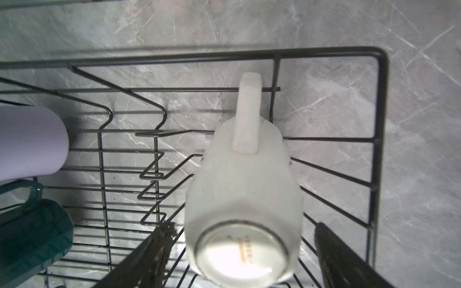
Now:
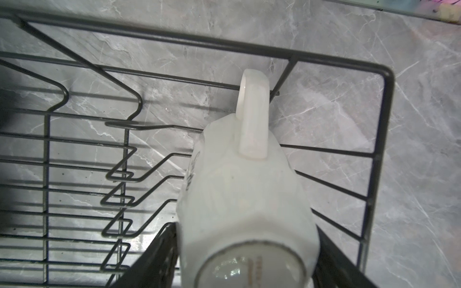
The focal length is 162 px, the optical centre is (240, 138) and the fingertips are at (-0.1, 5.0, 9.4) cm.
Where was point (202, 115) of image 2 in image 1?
[216, 117]
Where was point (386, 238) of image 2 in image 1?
[429, 233]
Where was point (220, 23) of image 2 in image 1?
[225, 31]
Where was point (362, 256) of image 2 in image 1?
[371, 243]
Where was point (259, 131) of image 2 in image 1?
[249, 129]
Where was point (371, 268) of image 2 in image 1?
[411, 265]
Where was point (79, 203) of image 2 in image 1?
[127, 201]
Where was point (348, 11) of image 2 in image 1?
out of view
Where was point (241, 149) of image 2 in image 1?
[233, 146]
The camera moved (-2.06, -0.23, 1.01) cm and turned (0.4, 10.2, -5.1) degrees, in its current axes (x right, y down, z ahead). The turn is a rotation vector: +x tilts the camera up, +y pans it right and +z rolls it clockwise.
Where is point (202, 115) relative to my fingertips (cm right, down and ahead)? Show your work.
Same point in image 1: (216, 117)
Lens distortion: small
With the camera's turn undone = (216, 117) rotated by (-0.4, -10.2, 5.1) degrees = (188, 114)
Shift in x = 188 - 202 = -14 px
Pixels from centre = 188 - 240 = -52 px
Depth = (focal length × move right - pixels from centre × move ahead) / shift = (162 × (-2.06) - (-52) × 1.01) / (-14) = (-333.72 - (-52.52)) / (-14) = -281.2 / (-14) = 20.1 cm
Right of the camera = (x - centre x) × depth / focal length = (202 - 240) × 20.1 / 162 = -4.7 cm
Down from the camera = (y - centre y) × depth / focal length = (115 - 138) × 20.1 / 162 = -2.9 cm
From the fingertips = (right, down, depth) - fingertips = (-4.7, -2.9, 20.1) - (-0.1, 5.0, 9.4) = (-4.6, -7.9, 10.7) cm
Would the fingertips close on that exact spot? no
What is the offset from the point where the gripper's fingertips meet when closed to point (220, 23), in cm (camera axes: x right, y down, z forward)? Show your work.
Same point in image 1: (225, 31)
Lens distortion: small
With the camera's turn undone = (225, 31) rotated by (-0.4, -10.2, 5.1) degrees = (205, 27)
Shift in x = 205 - 220 = -15 px
Pixels from centre = 205 - 240 = -35 px
Depth = (focal length × move right - pixels from centre × move ahead) / shift = (162 × (-2.06) - (-35) × 1.01) / (-15) = (-333.72 - (-35.35)) / (-15) = -298.37 / (-15) = 19.9 cm
Right of the camera ≈ -2.6 cm
Down from the camera ≈ -13.4 cm
From the fingertips = (right, down, depth) - fingertips = (-2.6, -13.4, 19.9) - (-0.1, 5.0, 9.4) = (-2.5, -18.4, 10.5) cm
Would the fingertips close on that exact spot? no
